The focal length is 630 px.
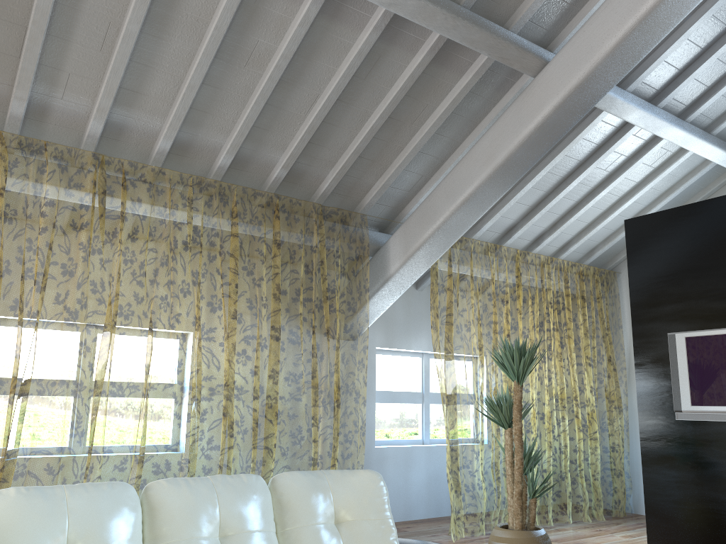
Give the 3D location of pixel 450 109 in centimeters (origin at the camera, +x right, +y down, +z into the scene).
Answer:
(62, -116, 447)

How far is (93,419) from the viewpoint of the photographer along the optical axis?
1679 centimetres

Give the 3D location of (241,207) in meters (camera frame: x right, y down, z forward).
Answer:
(-1.95, -1.04, 10.07)

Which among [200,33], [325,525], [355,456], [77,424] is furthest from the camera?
[355,456]

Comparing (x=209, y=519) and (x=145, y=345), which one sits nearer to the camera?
(x=209, y=519)

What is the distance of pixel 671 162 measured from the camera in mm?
5732

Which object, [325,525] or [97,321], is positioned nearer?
[325,525]

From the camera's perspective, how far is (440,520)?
19.5 feet

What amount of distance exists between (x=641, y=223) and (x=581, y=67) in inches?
71.0

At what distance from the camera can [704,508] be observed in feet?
14.5

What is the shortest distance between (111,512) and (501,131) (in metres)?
3.38

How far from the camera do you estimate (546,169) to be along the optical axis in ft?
17.4

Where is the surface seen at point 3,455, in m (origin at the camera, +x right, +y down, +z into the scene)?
(-6.44, 3.30, 11.28)

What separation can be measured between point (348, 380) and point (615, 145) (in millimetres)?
6393

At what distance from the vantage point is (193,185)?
993 centimetres

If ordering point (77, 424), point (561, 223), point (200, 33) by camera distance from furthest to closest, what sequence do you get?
point (77, 424)
point (561, 223)
point (200, 33)

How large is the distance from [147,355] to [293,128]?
14.8m

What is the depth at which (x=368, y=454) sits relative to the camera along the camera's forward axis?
19.0 feet

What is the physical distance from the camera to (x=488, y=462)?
1126 cm

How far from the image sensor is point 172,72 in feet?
12.3

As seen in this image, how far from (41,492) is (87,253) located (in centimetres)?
799

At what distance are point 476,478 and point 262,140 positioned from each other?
713 cm

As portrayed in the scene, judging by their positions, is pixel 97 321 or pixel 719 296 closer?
pixel 719 296
